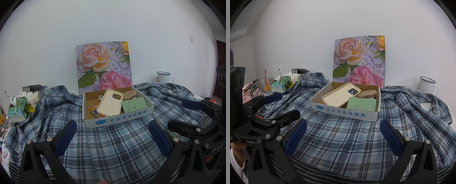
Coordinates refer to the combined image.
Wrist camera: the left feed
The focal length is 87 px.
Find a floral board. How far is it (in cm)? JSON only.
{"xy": [103, 67], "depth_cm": 44.2}
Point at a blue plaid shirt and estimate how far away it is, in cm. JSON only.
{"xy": [113, 148], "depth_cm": 18.1}
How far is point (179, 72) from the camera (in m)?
0.677
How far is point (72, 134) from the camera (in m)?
0.088
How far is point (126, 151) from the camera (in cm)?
17.1
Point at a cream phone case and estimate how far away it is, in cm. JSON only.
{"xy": [110, 103], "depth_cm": 30.4}
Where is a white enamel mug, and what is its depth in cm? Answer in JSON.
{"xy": [163, 77], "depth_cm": 49.5}
